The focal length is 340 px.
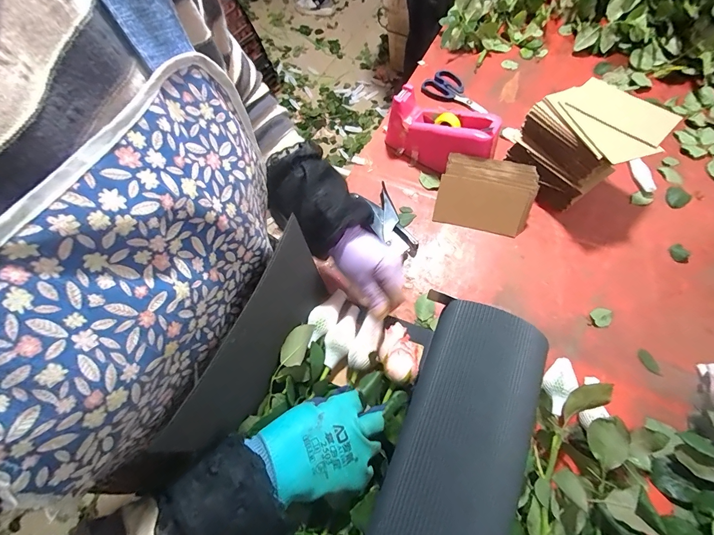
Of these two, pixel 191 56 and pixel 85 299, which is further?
pixel 191 56

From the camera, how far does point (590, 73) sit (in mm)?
686

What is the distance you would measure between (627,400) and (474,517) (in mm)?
324

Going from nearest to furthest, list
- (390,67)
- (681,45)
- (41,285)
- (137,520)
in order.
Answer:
(41,285), (137,520), (681,45), (390,67)

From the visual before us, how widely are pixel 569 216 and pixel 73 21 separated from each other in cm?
62.1

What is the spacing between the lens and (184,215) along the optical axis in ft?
0.703

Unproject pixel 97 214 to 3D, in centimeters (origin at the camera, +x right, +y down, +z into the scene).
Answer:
(-12.7, -2.7, 17.2)

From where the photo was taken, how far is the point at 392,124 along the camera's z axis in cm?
62.4

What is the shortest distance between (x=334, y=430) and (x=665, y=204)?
639mm

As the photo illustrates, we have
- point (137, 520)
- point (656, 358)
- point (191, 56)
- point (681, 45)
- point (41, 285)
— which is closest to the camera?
point (41, 285)

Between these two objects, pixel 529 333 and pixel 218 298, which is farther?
pixel 529 333

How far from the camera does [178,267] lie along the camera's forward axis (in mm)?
223

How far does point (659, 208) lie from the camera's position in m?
0.550

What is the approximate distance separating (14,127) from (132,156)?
0.046 m

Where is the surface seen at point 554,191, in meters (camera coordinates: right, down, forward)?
(0.323, -0.124, 0.538)

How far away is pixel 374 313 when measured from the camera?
41.1 cm

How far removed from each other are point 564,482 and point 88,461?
0.415 metres

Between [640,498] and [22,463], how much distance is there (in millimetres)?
491

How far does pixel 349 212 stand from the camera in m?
0.389

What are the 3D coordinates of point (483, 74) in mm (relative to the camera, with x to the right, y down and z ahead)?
(277, -423, 718)

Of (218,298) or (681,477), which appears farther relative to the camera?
(681,477)

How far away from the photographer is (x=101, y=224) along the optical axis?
0.570ft

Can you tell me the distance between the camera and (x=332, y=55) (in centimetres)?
190.1
